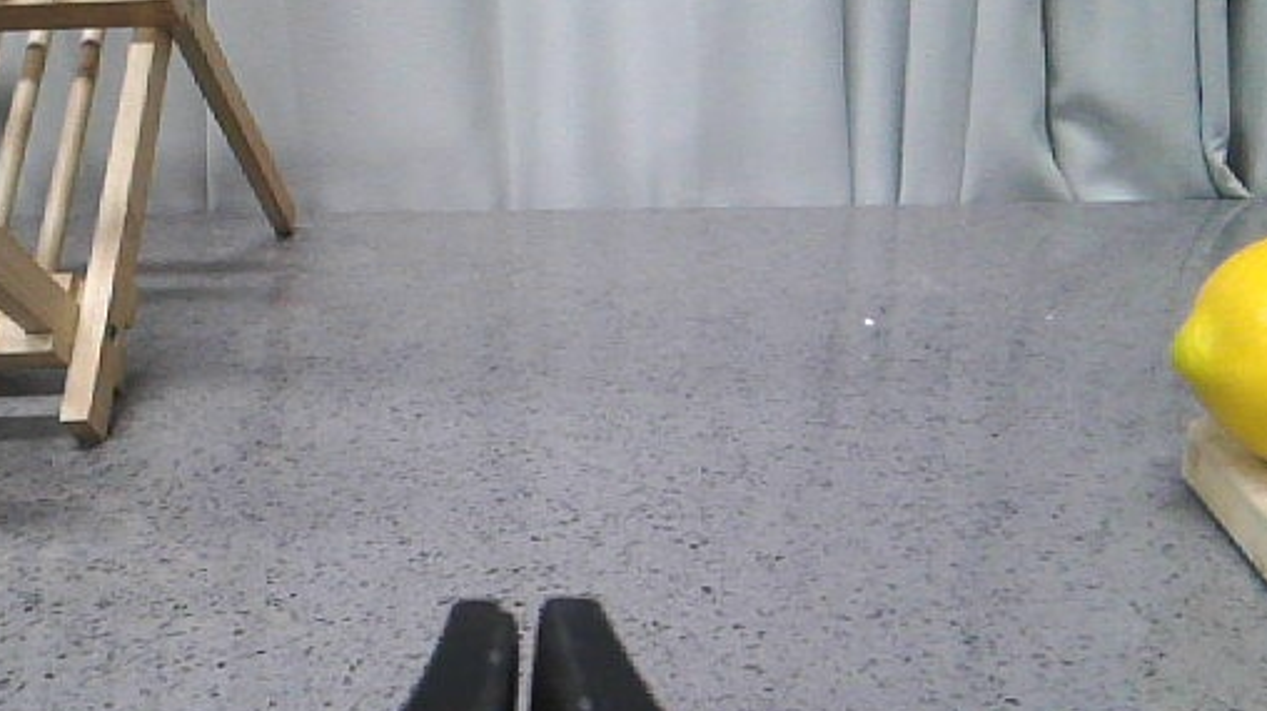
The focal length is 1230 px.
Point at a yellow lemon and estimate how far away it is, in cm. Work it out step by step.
Pixel: (1250, 343)
Endpoints: (1248, 248), (1248, 447)
Size in the image = 447 - 248 = 199 px
Physical size: about 5.0 cm
Distance = focal length * physical size / size in the image = 1230 * 5.0 / 199 = 30.9 cm
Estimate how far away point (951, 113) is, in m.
0.666
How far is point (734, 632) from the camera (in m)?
0.301
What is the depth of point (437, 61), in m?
0.689
